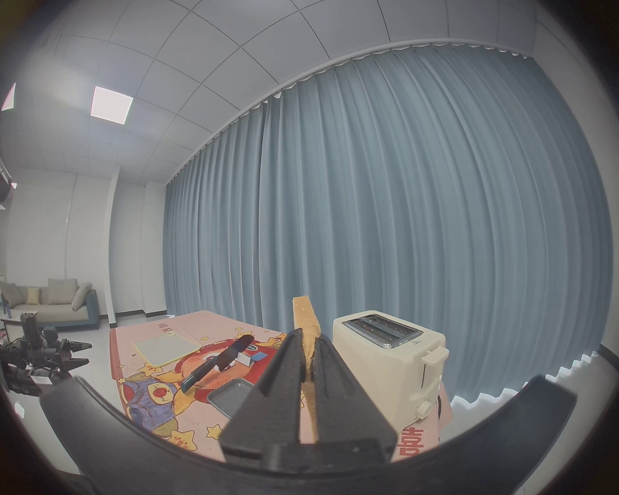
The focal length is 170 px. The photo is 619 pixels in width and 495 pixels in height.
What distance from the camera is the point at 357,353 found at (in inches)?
10.33

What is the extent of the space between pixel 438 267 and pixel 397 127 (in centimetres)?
90.7

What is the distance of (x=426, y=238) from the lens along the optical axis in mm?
818

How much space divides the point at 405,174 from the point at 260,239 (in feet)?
3.732

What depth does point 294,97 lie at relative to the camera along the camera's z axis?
1.304 metres

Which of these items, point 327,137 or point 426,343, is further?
point 327,137

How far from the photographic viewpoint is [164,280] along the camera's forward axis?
2.750 m

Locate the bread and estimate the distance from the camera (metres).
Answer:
[305,325], 0.093 metres

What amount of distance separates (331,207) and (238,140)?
150.6 cm

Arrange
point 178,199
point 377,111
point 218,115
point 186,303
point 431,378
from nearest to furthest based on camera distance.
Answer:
point 431,378, point 377,111, point 218,115, point 186,303, point 178,199

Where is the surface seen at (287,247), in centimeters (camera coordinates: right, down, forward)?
(-16.9, -0.4, 125.8)

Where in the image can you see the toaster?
[387, 362]

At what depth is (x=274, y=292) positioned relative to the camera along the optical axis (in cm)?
130.1

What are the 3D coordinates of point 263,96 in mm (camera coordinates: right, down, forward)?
(-526, -1732, 1470)

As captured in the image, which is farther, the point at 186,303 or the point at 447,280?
the point at 186,303

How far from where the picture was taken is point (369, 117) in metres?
0.959

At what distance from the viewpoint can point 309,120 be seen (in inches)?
47.54

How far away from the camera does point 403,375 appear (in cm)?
17.3

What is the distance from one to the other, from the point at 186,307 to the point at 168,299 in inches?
40.02
